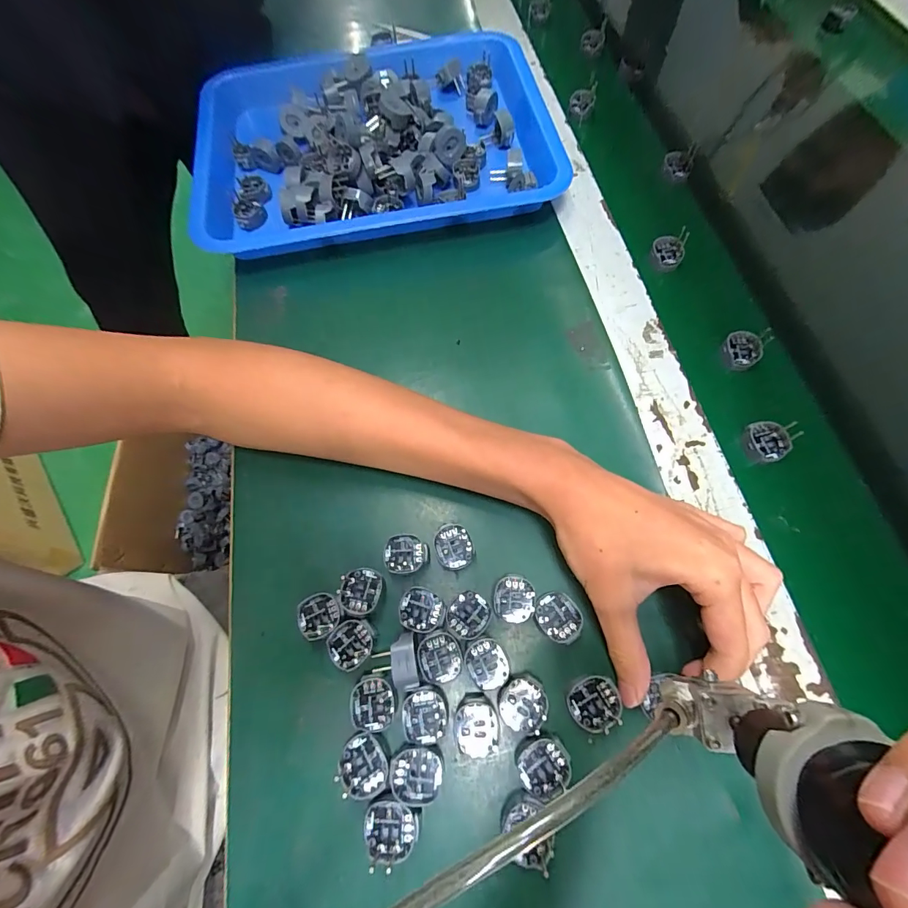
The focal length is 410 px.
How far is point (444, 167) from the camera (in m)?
0.369
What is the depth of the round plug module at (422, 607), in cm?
25.1
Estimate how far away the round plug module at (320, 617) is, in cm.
25.1
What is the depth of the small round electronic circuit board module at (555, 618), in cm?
24.5
